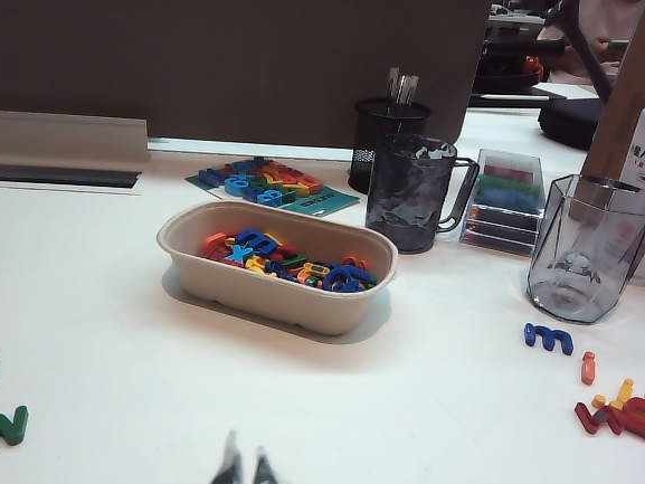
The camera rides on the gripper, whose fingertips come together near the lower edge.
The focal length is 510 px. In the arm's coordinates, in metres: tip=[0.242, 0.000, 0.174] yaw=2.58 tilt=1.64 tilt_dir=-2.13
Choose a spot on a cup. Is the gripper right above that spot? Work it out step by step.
Cup: pixel (415, 164)
Going straight down, the gripper lands: below the picture
Error right in the picture ≈ 0.114 m
Error up in the picture ≈ 0.381 m
Picture right, in the arm's axes = (cos(yaw), sin(yaw)) = (cos(2.58), sin(2.58)) = (-0.846, 0.533)
Picture up, in the arm's axes = (-sin(yaw), cos(yaw)) = (-0.533, -0.846)
Move = error right × picture right + error up × picture up = 0.114 × (-0.846, 0.533) + 0.381 × (-0.533, -0.846) = (-0.300, -0.262) m
Goal = tip + move = (0.242, 0.000) + (-0.300, -0.262) = (-0.058, -0.262) m
Distance to move = √((-0.300)² + (-0.262)²) = 0.398 m
Lined up (within 0.02 m)? 0.398 ≥ 0.02, so no
